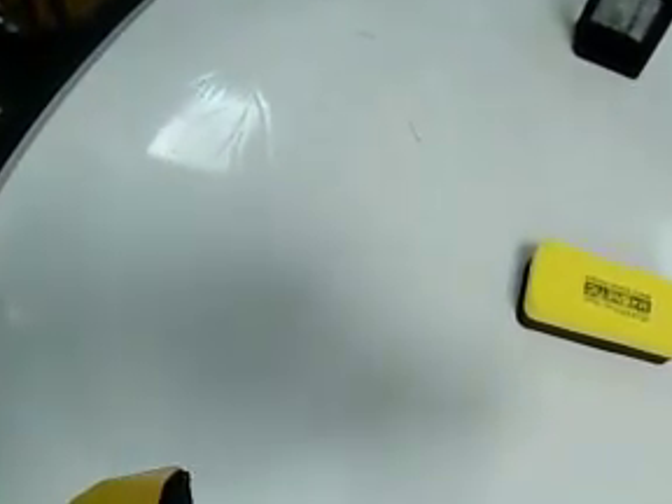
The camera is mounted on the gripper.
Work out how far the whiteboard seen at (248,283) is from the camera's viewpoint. 286 millimetres.
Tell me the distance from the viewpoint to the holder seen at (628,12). 341 millimetres.
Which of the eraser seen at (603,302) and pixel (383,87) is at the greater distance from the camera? Pixel (383,87).
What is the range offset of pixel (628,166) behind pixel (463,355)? 70 millimetres.
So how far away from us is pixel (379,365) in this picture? 262 millimetres.
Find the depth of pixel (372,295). 282 millimetres.
